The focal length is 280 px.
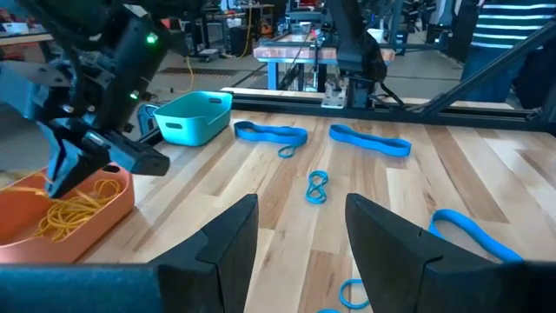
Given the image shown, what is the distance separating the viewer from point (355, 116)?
0.614 meters

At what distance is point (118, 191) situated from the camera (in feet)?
1.196

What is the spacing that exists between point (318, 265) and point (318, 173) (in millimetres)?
167

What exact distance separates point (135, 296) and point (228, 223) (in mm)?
42

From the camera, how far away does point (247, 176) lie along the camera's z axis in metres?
0.424

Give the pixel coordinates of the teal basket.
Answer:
(193, 117)

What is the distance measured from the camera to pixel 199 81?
4074 mm

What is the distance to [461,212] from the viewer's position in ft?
1.122

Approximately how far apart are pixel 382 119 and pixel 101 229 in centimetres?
53.9

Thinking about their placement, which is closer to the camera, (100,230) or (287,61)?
(100,230)

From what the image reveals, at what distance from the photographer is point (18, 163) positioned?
86.39 inches

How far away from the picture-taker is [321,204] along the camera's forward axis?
36.0 centimetres

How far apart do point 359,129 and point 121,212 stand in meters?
0.437

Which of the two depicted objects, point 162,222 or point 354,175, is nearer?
point 162,222

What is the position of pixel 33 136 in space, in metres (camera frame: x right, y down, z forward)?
(-2.345, -0.217, 2.649)

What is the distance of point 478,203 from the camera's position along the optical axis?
1.163ft

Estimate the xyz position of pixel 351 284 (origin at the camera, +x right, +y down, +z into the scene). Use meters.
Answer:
(0.066, 0.115, 0.257)
